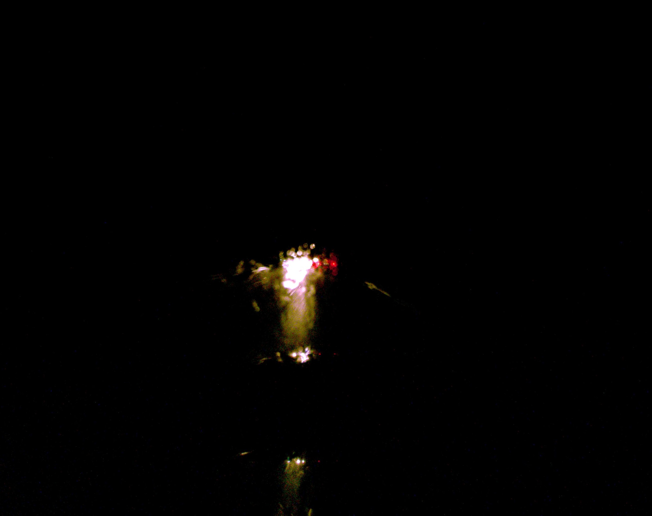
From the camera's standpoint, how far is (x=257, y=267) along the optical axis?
1585 inches

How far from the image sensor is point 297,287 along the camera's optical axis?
12.4 metres

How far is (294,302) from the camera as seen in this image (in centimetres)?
833

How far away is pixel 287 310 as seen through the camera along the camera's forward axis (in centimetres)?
691

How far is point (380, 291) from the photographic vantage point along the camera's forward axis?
9.92 meters

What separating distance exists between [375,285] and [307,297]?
431 cm

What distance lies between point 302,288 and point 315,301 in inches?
149

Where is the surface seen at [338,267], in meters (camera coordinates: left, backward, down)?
(-0.76, -23.51, 1.08)

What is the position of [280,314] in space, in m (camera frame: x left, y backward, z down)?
(1.36, -6.58, 1.55)

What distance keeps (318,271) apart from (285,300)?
14690 millimetres

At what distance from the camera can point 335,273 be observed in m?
23.2

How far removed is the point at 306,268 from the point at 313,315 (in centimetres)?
2613

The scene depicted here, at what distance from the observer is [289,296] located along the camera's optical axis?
9878 mm

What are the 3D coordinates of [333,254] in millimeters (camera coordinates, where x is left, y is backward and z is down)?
(-245, -23361, -195)

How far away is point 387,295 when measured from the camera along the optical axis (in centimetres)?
915

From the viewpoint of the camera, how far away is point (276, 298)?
9.36 m
